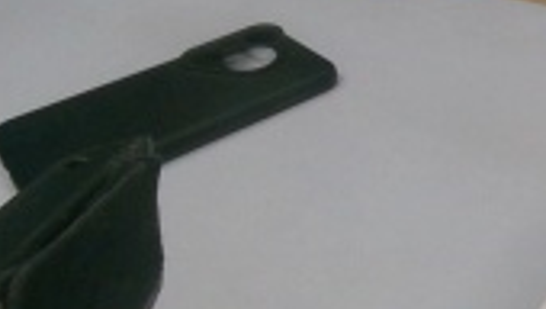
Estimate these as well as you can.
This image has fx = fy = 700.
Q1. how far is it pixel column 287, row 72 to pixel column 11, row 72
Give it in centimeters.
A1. 17.3 centimeters.

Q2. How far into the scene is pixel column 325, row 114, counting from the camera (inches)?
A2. 13.8 inches.

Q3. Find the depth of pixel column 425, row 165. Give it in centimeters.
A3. 30.4 centimeters.

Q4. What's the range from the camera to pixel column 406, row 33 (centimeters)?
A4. 40.7 centimeters.

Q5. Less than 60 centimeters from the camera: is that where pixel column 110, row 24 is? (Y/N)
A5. Y.

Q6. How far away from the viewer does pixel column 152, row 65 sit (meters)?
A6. 0.397 meters.

